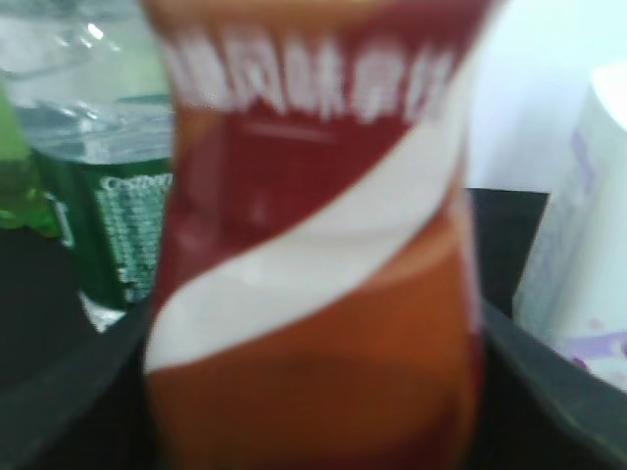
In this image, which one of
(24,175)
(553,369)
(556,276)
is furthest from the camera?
(24,175)

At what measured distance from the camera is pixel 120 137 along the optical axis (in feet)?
0.387

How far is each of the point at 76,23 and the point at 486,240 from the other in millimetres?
171

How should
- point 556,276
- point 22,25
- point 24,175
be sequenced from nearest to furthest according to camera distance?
point 22,25, point 556,276, point 24,175

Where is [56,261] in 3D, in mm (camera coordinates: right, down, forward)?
(-100, 17, 187)

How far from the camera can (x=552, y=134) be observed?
0.775ft

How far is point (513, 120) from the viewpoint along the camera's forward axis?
0.233m

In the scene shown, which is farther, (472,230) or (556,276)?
(472,230)

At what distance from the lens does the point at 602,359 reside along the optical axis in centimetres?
12.8

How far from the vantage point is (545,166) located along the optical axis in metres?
0.243

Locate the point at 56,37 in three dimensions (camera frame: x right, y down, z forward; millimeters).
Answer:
(-59, -41, 109)

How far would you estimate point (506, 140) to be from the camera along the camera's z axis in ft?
0.776

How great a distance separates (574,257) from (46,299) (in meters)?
0.169

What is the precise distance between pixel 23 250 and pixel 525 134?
0.748 feet

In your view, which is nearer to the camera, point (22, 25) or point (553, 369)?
point (553, 369)

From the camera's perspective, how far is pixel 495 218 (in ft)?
0.723

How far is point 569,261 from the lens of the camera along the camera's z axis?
127 mm

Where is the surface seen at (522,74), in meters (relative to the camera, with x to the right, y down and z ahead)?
(0.095, -0.065, 0.222)

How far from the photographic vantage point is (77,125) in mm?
117

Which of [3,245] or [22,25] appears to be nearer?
[22,25]

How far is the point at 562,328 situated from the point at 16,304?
174 millimetres

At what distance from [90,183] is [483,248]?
0.154 metres

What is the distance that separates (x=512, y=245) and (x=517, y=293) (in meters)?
0.032
